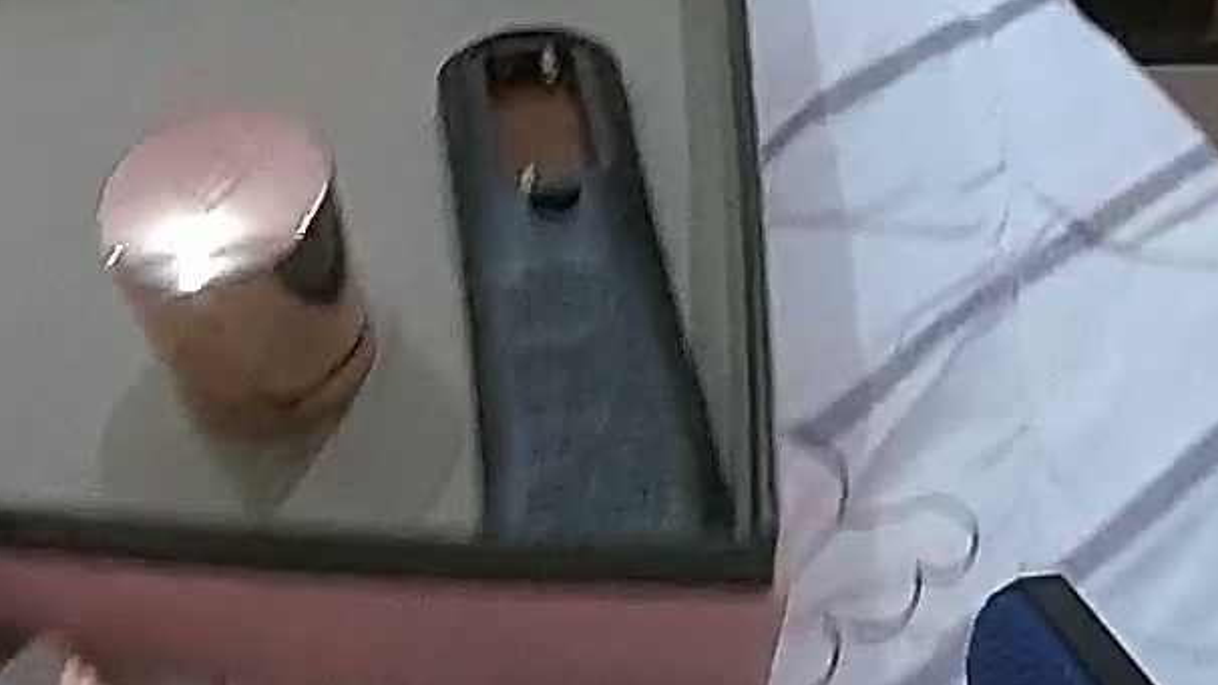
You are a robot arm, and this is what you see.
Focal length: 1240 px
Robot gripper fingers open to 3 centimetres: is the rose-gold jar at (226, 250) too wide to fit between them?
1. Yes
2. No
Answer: 1
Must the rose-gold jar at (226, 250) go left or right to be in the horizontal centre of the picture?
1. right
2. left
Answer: 1
